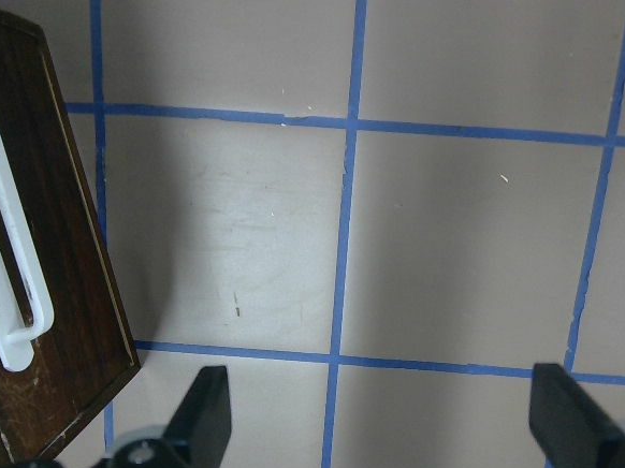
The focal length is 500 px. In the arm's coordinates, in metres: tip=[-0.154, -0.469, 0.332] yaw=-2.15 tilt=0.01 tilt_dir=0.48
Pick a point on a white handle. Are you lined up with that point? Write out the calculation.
White handle: at (13, 337)
Where the gripper would land: (366, 227)
Error right in the picture ≈ -0.241 m
Error up in the picture ≈ -0.046 m
Picture right, in the arm's axes = (cos(yaw), sin(yaw)) = (cos(-2.15), sin(-2.15)) = (-0.547, -0.837)
Picture up, in the arm's axes = (-sin(yaw), cos(yaw)) = (0.837, -0.547)
Move = error right * picture right + error up * picture up = -0.241 * (-0.547, -0.837) + (-0.046) * (0.837, -0.547) = (0.093, 0.227) m
Goal = tip + move = (-0.154, -0.469) + (0.093, 0.227) = (-0.061, -0.242) m
Distance to move = sqrt(0.093^2 + 0.227^2) = 0.245 m
Lined up (within 0.02 m)? 0.245 >= 0.02, so no
